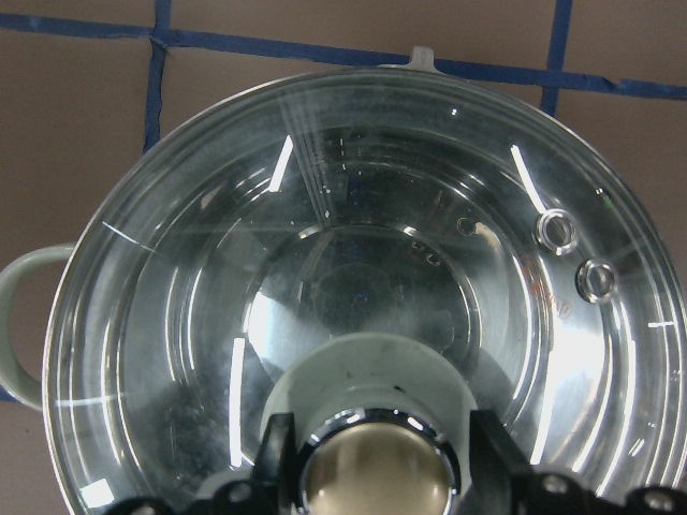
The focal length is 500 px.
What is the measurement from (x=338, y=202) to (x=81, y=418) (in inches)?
5.18

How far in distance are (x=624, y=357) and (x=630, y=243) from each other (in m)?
0.04

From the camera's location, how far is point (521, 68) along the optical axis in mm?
305

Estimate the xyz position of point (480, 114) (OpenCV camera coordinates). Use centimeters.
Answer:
(4.8, -5.1, 17.7)

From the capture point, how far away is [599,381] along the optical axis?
0.650 ft

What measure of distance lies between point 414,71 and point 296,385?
111 mm

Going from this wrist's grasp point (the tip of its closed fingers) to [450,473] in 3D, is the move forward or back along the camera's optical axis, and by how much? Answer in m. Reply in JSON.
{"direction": "back", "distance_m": 0.031}

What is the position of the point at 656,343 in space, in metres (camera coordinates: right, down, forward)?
(0.115, 0.032, 0.184)

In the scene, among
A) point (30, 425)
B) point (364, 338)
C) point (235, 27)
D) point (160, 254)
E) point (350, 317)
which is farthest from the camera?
point (30, 425)

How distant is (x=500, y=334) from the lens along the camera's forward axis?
23.1cm

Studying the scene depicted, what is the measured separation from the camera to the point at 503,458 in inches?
4.87

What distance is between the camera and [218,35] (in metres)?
0.30

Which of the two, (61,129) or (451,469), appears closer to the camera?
(451,469)

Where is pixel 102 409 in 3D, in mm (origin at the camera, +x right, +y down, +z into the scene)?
(-95, 59, 194)

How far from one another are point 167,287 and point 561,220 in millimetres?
158

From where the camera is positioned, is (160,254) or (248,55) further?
(248,55)

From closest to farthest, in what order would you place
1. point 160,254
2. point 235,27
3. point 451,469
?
1. point 451,469
2. point 160,254
3. point 235,27

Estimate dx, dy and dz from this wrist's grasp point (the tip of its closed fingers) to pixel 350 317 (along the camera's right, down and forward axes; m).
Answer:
(-0.009, -0.028, 0.088)

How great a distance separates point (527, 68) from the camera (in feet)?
1.00

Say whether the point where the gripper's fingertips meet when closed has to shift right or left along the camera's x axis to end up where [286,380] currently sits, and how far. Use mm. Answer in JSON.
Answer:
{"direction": "left", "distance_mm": 30}

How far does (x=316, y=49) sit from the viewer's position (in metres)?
0.30

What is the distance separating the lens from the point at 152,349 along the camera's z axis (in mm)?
208

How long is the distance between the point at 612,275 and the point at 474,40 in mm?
182

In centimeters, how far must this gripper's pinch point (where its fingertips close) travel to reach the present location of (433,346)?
8.5

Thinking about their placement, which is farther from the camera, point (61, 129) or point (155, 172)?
point (61, 129)

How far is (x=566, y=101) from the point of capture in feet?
1.01

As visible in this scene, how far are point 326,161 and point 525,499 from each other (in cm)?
13.8
